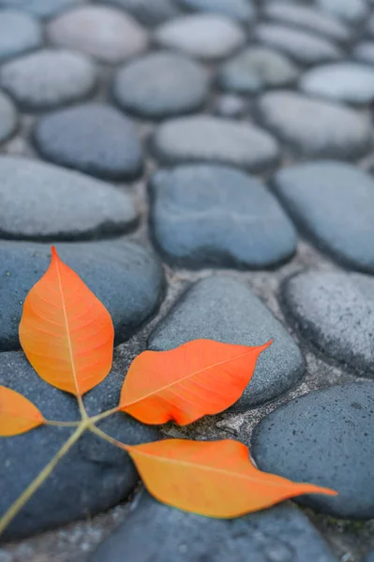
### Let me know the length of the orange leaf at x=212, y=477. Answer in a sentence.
A ruler laid along the orange leaf at x=212, y=477 would read about 0.078 meters.

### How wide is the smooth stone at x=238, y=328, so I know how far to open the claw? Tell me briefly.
Width-wise, the smooth stone at x=238, y=328 comes in at 0.065 meters.

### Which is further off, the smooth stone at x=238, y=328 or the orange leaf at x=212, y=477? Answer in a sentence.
Depth comparison of the smooth stone at x=238, y=328 and the orange leaf at x=212, y=477: the farther is the smooth stone.

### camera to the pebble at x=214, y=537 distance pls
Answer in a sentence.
The pebble at x=214, y=537 lies at roughly 0.289 meters from the camera.

